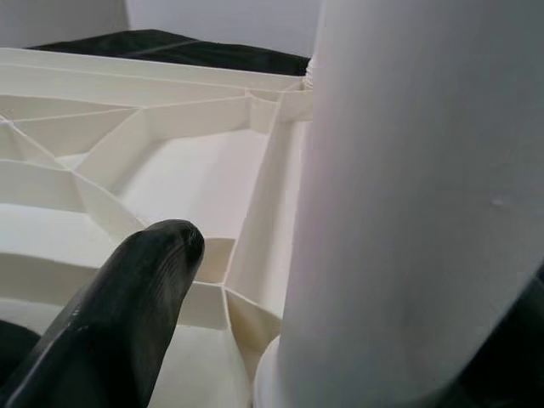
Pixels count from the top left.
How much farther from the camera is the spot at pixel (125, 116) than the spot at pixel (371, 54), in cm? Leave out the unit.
26.4
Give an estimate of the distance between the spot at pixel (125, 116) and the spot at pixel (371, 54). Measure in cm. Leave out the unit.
30.5
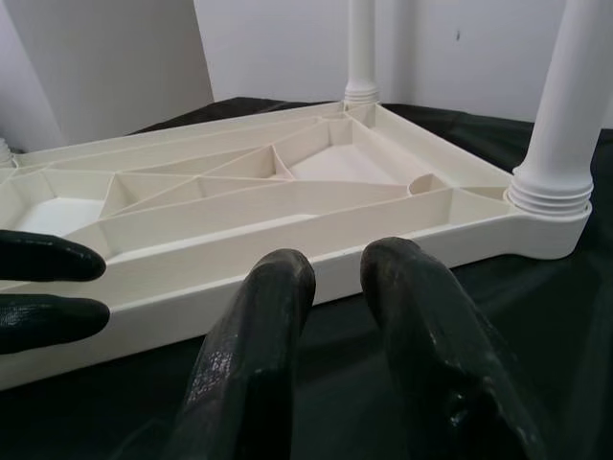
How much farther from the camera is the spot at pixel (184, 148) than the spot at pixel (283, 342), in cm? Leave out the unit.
35.6
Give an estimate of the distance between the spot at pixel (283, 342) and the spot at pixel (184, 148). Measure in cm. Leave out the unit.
39.2
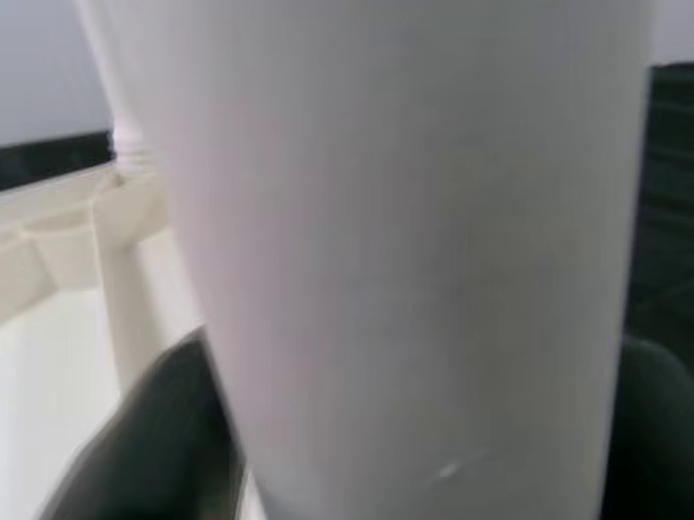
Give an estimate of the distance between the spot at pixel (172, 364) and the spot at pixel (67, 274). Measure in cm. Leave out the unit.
29.4
